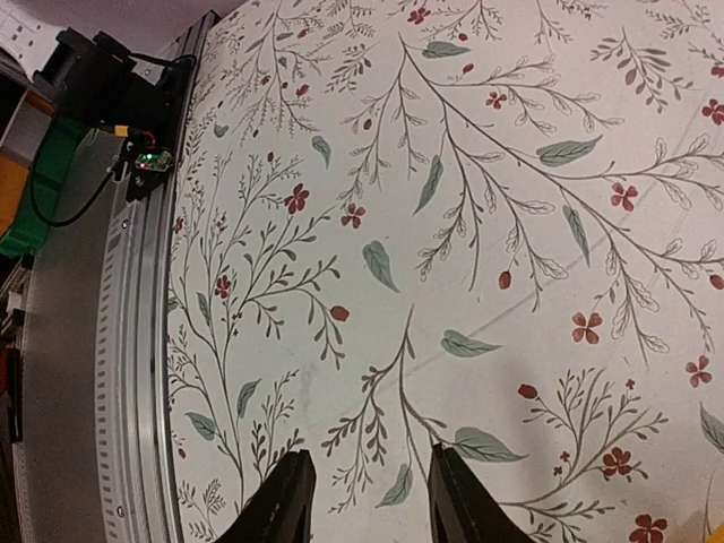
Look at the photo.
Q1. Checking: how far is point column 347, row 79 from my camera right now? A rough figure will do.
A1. 250 mm

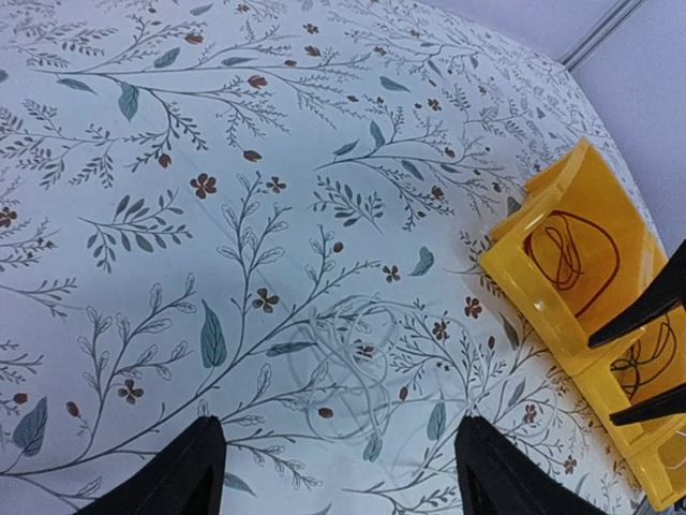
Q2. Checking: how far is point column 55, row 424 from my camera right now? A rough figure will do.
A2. 128 mm

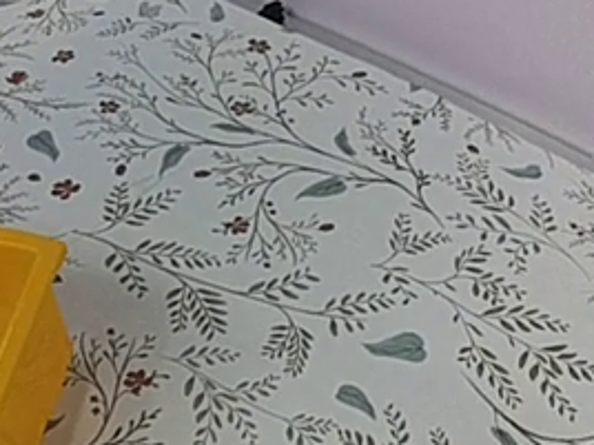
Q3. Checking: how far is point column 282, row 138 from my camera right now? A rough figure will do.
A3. 483 mm

